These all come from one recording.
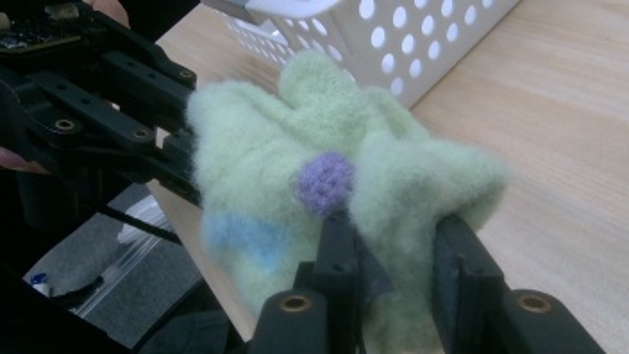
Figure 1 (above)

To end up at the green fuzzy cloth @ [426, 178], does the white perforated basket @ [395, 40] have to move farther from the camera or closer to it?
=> closer
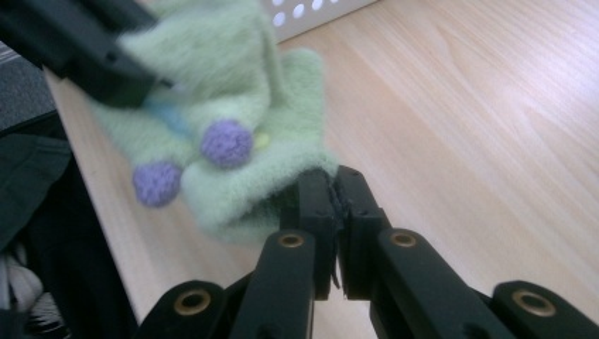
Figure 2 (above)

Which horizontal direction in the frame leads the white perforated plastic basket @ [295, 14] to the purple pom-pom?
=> left
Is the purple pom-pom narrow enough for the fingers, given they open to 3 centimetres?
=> yep
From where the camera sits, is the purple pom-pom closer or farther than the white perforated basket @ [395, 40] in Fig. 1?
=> closer
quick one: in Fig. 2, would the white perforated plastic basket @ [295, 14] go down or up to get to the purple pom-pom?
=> down
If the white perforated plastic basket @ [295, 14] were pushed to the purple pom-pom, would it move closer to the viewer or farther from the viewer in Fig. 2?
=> closer
